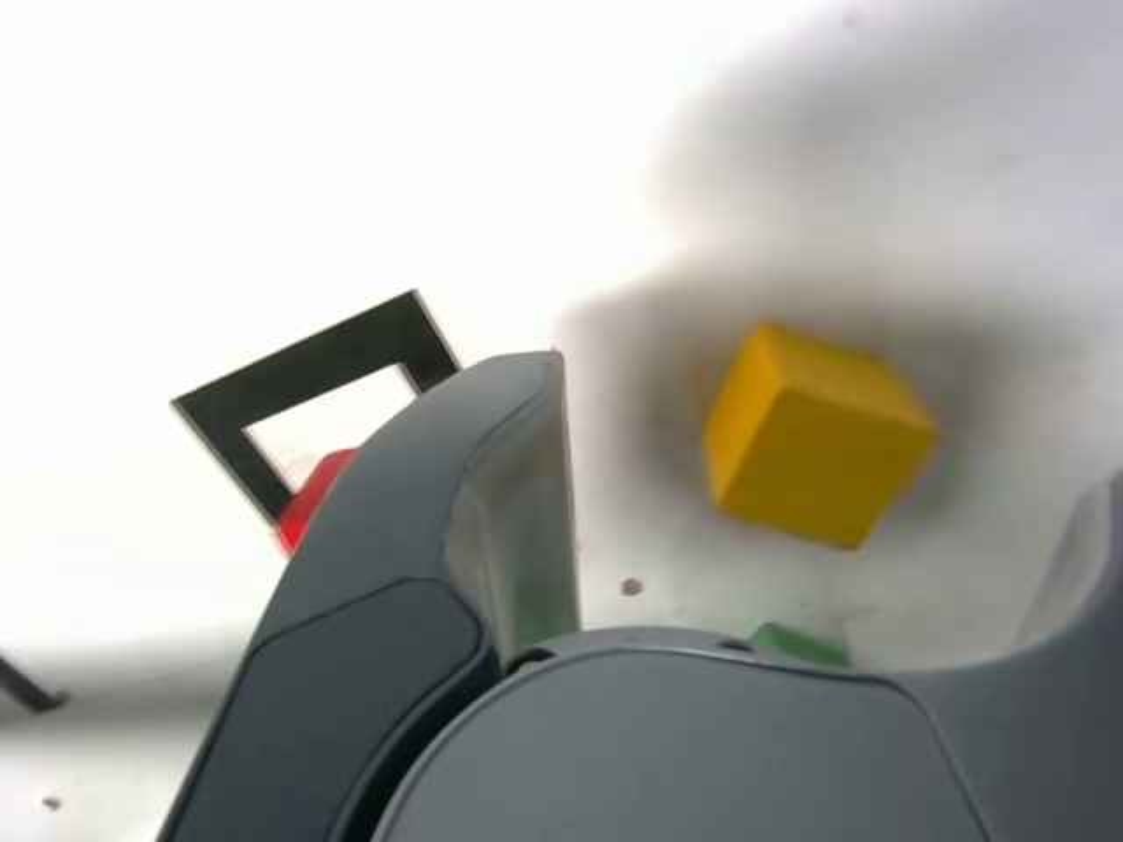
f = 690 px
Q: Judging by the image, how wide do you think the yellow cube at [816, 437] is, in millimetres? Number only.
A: 57
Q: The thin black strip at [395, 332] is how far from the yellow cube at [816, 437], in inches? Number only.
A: 4.8
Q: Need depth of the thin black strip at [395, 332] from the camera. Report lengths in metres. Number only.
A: 0.205
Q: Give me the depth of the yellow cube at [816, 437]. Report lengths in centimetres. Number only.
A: 16.4
